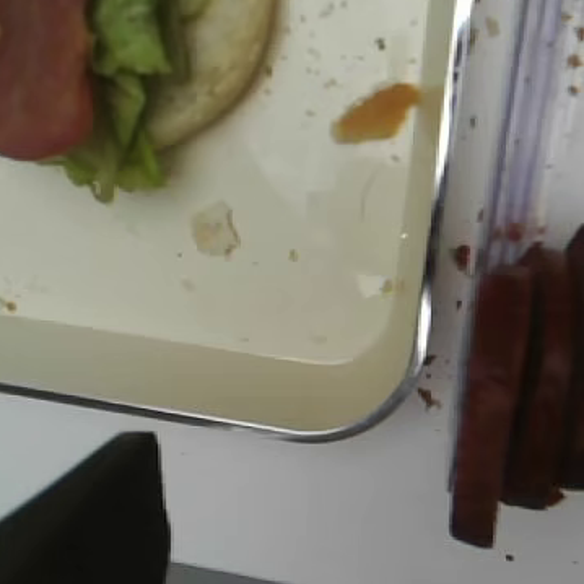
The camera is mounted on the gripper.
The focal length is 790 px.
Can you estimate how long the meat patty at (496, 342) is (millimetres)? Just the number.
54

What's the distance to the meat patty at (496, 342) from the camera position (millimetres)? Just the number.
144

